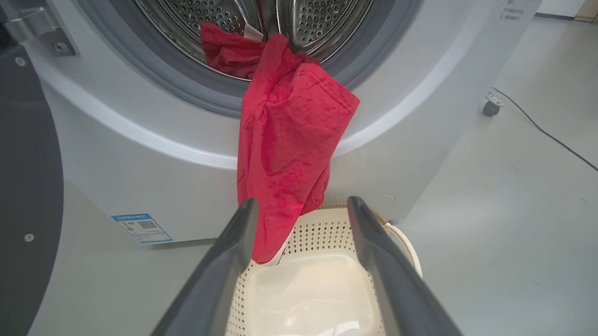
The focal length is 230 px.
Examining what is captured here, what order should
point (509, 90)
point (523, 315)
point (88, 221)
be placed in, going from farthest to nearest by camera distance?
point (509, 90) > point (88, 221) > point (523, 315)

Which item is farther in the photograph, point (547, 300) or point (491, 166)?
point (491, 166)

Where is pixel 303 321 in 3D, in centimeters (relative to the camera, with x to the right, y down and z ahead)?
(1.1, 24.4, 39.2)

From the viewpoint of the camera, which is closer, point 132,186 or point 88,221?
point 132,186

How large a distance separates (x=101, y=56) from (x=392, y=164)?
0.387 m

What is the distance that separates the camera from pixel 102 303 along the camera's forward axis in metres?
0.404

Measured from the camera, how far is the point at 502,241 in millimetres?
513

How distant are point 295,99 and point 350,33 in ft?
0.392

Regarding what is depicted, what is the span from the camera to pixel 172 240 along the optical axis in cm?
44.8

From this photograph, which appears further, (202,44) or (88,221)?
(88,221)

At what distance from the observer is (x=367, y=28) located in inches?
9.64

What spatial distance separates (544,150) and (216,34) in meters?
1.092

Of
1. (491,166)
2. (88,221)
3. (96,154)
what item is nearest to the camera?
(96,154)

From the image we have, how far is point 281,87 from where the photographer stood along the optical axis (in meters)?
0.270

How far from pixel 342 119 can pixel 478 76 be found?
0.575 ft

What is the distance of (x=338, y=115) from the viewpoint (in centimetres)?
25.4

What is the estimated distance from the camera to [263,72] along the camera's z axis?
0.902 feet

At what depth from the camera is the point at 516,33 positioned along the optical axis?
0.226 meters

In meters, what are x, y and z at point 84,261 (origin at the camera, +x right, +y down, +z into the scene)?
(-0.441, 0.164, 0.453)

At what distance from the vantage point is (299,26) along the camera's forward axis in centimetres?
29.3

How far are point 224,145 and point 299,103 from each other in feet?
0.428

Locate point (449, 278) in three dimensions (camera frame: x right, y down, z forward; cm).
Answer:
(31.0, 19.8, 45.3)

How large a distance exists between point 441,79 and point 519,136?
2.800 feet
